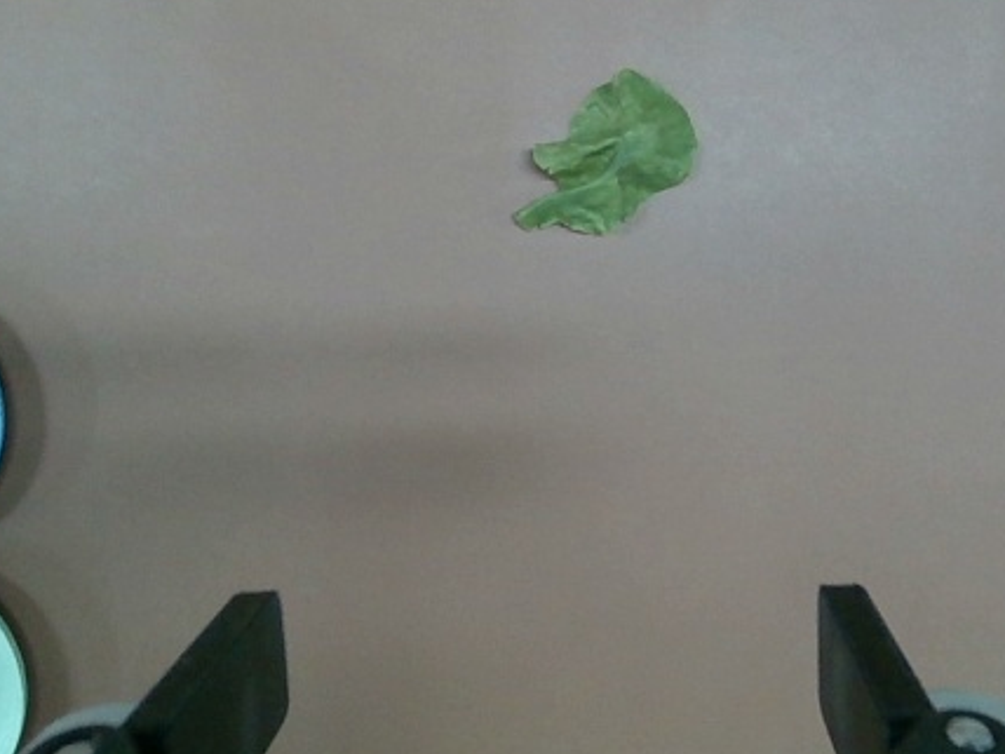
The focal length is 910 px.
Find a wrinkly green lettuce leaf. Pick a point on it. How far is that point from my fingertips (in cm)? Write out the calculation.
Where the fingertips would meet: pixel (553, 600), depth ≈ 16.4 cm
Wrinkly green lettuce leaf: pixel (625, 149), depth ≈ 62.7 cm
Forward = object depth - fingertip depth = 62.7 - 16.4 = 46.3 cm
Right of the fingertips ≈ 1.9 cm
Down from the fingertips ≈ -14.2 cm
Total distance = √(forward² + right² + down²) = √(46.3² + 1.9² + (-14.2)²) = 48.5 cm
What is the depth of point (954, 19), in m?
0.627
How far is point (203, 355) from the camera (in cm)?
64.3
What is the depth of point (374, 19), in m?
0.628
